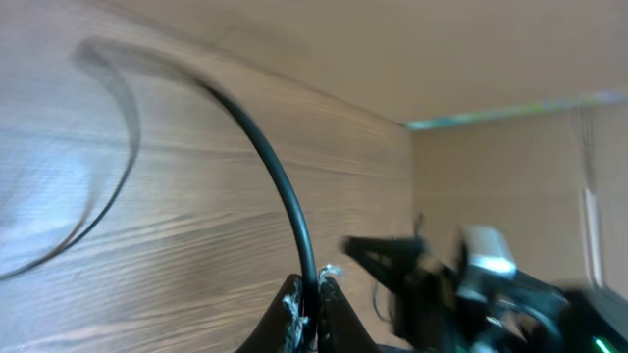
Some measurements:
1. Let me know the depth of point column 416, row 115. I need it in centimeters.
Approx. 89.5 centimeters.
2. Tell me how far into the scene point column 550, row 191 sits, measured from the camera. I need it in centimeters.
Approx. 80.4 centimeters.
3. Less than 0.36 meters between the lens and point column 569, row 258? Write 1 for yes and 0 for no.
0
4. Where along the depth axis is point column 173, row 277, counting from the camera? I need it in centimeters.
Approx. 42.3 centimeters.
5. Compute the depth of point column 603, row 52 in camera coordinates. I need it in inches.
Approx. 21.2 inches.
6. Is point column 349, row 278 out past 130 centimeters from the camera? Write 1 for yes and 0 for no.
0
